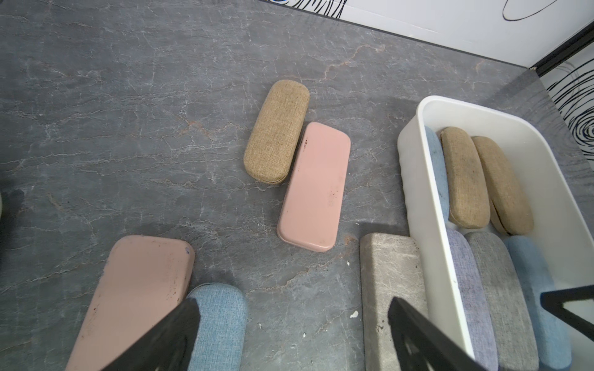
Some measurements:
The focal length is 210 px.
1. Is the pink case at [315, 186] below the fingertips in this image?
No.
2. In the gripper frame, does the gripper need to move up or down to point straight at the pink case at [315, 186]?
Down.
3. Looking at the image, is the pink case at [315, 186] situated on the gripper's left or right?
Right.
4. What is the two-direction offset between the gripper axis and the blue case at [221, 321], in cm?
Left by 6.5cm, down by 9.6cm.
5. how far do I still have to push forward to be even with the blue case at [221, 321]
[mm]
53mm.
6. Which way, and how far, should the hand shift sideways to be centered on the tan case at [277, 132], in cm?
Left by 2.3cm.
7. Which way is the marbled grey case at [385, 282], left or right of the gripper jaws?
Right.
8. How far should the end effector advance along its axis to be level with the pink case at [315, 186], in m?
0.170m.
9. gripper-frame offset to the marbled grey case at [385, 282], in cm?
Right by 10.2cm, down by 10.7cm, forward by 10.2cm.
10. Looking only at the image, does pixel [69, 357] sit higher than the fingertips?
No.
